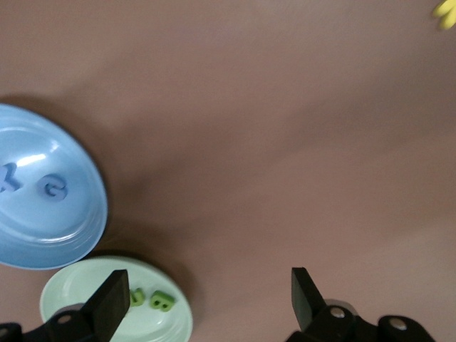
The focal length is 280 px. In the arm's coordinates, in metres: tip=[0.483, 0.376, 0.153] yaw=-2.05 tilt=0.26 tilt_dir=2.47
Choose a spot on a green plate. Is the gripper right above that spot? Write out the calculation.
Green plate: pixel (75, 283)
Where the gripper would land: (225, 174)
Gap right in the image ≈ -0.201 m
Gap up in the image ≈ -0.153 m
Image right, in the arm's axes = (cos(yaw), sin(yaw)) = (cos(-2.05), sin(-2.05)) = (-0.461, -0.887)
Image up, in the arm's axes = (-sin(yaw), cos(yaw)) = (0.887, -0.461)
Move = gap right × image right + gap up × image up = -0.201 × (-0.461, -0.887) + (-0.153) × (0.887, -0.461) = (-0.043, 0.249) m
Goal = tip + move = (0.483, 0.376) + (-0.043, 0.249) = (0.440, 0.625) m
Distance to move = √((-0.043)² + 0.249²) = 0.253 m
Lined up (within 0.02 m)? 0.253 ≥ 0.02, so no
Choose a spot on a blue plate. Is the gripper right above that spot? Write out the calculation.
Blue plate: pixel (53, 194)
Where the gripper would land: (225, 174)
Gap right in the image ≈ -0.199 m
Gap up in the image ≈ -0.022 m
Image right, in the arm's axes = (cos(yaw), sin(yaw)) = (cos(-2.05), sin(-2.05)) = (-0.461, -0.887)
Image up, in the arm's axes = (-sin(yaw), cos(yaw)) = (0.887, -0.461)
Move = gap right × image right + gap up × image up = -0.199 × (-0.461, -0.887) + (-0.022) × (0.887, -0.461) = (0.072, 0.187) m
Goal = tip + move = (0.483, 0.376) + (0.072, 0.187) = (0.555, 0.563) m
Distance to move = √(0.072² + 0.187²) = 0.200 m
Lined up (within 0.02 m)? 0.200 ≥ 0.02, so no
